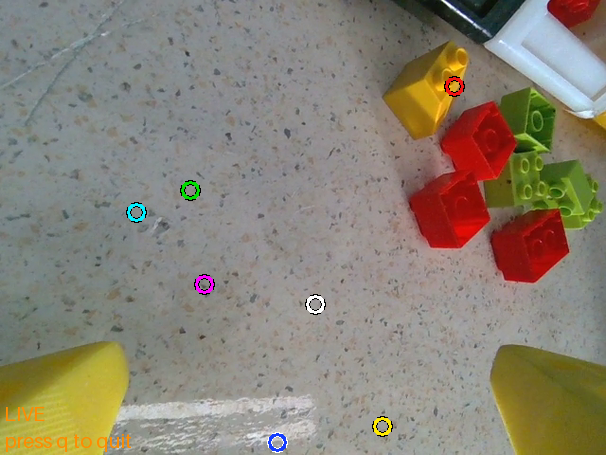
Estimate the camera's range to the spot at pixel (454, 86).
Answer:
The camera is 18.7 cm from the spot at pixel (454, 86).
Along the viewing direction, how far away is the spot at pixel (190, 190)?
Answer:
Maybe 14.5 cm.
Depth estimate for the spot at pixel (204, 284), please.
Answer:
Depth: 14.6 cm.
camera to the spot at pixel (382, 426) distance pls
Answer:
Somewhere near 19.0 cm.
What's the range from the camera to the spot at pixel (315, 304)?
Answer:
Roughly 17.2 cm.
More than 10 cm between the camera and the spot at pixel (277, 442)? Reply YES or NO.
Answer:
YES.
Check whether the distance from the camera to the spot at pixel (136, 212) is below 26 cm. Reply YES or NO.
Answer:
YES.
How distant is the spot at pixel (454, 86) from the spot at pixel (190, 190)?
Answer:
Looks like 14.1 cm.
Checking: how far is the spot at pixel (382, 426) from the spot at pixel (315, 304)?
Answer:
The distance is about 7.8 cm.
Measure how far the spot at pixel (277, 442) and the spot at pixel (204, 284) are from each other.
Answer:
7.8 cm or so.
